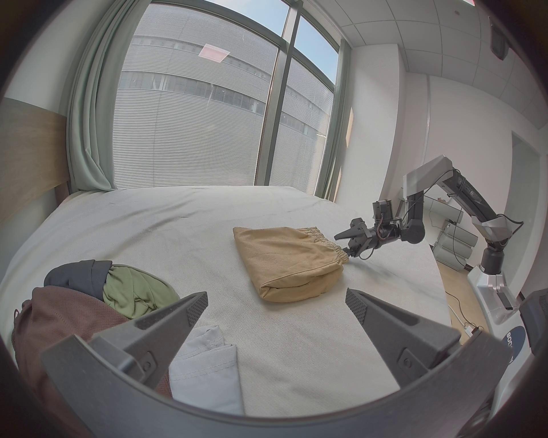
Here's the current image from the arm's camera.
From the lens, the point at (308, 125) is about 1.6 meters away.
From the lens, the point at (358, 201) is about 1.9 meters away.
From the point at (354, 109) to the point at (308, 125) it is 0.9 meters.
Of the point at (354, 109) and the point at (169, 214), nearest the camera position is the point at (169, 214).
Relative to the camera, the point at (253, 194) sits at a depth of 1.0 meters.
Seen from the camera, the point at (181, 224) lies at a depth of 0.4 meters.
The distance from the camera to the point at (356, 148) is 1.8 meters.
